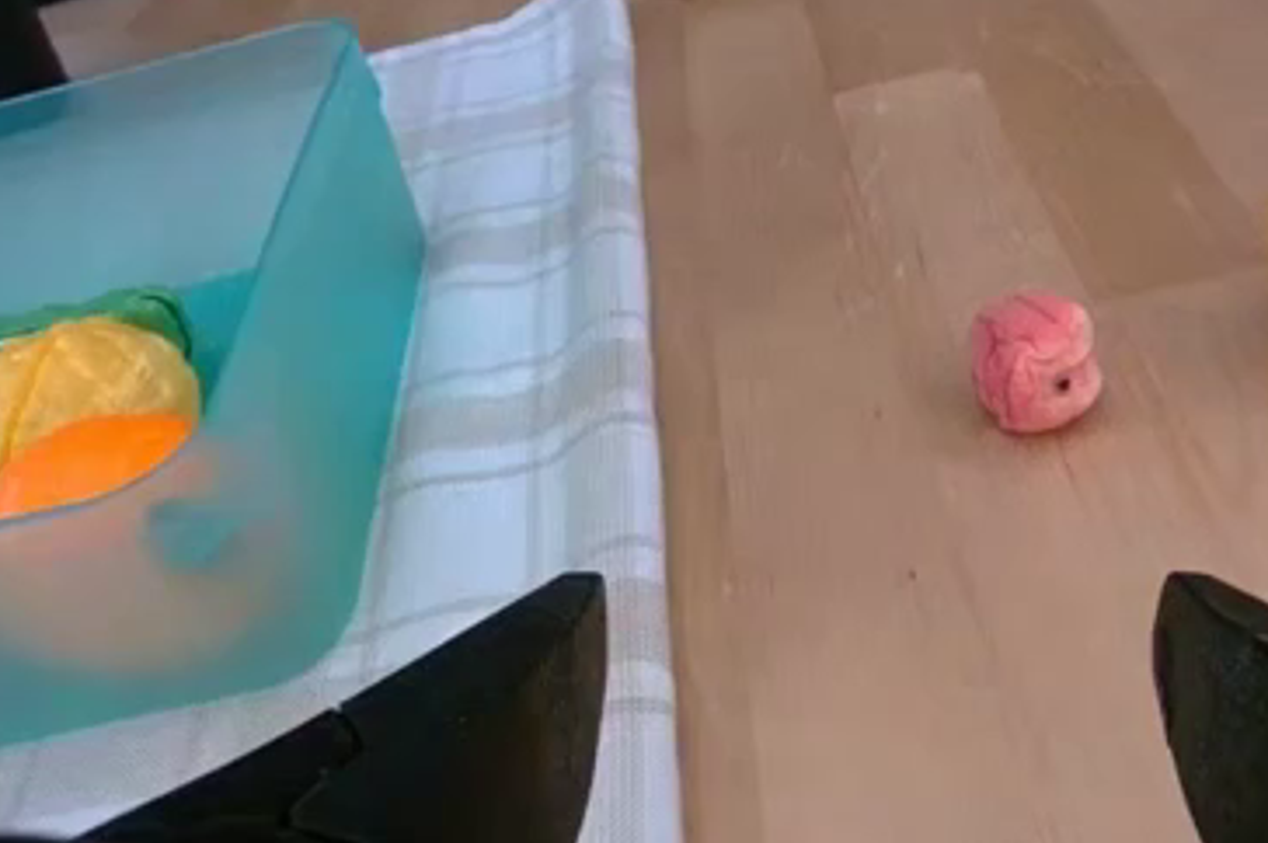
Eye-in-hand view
Q: Which image direction, left or right, takes a centred tool toward the small pink toy fruit @ x=1036, y=370?
A: right
Q: A crop window starts centred on the image; to move it farther from the small pink toy fruit @ x=1036, y=370, should it slide left or right?
A: left
